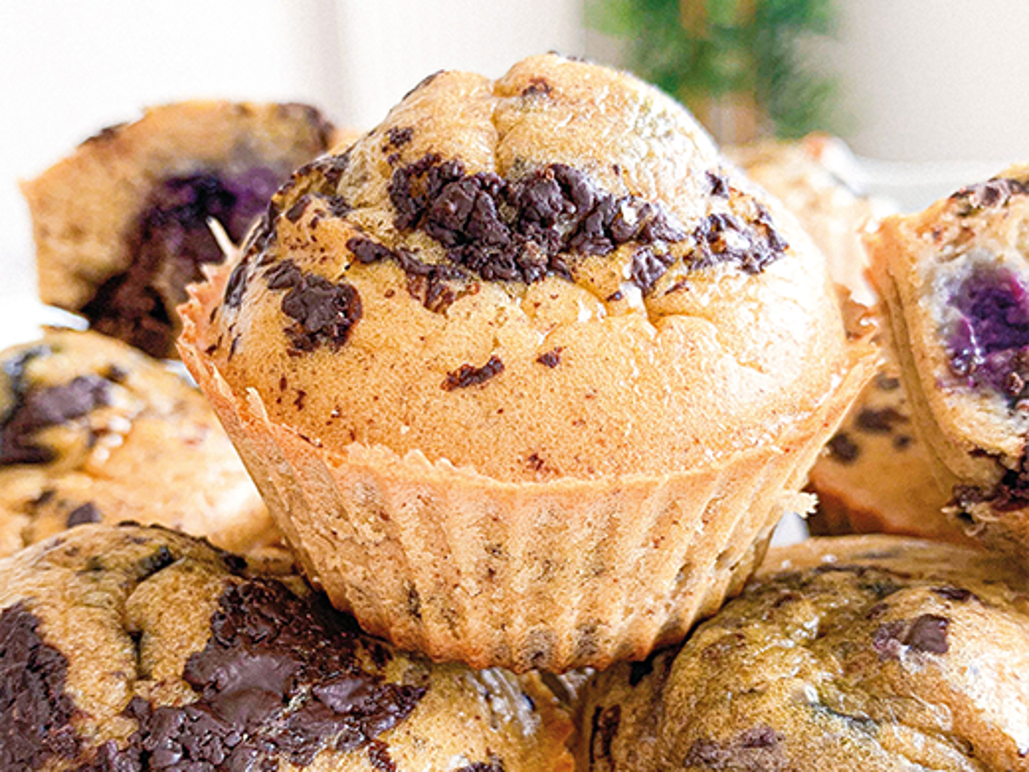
Between point (545, 111) and the blurred background muffin at pixel (161, 208), the one that comes first in depth is point (545, 111).
The paper muffin liner at pixel (519, 533) appears at a camera distance of 15.7 cm.
From where the picture was taken, the muffin at pixel (525, 371) is about 15.5 cm away.
The muffin at pixel (525, 371) lies at a distance from the paper muffin liner at pixel (519, 533) of about 1.6 cm.
